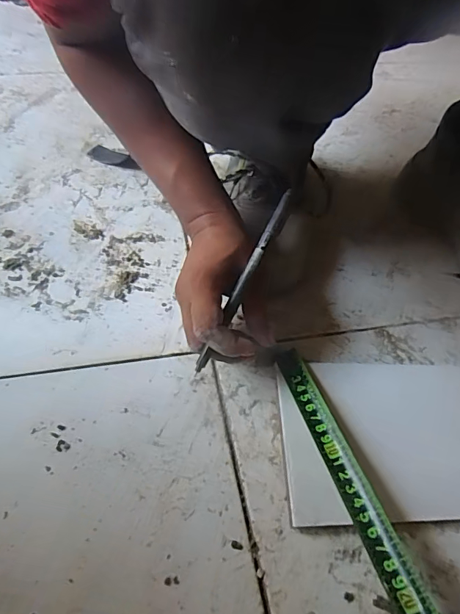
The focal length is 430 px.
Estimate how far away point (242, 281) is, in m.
0.338
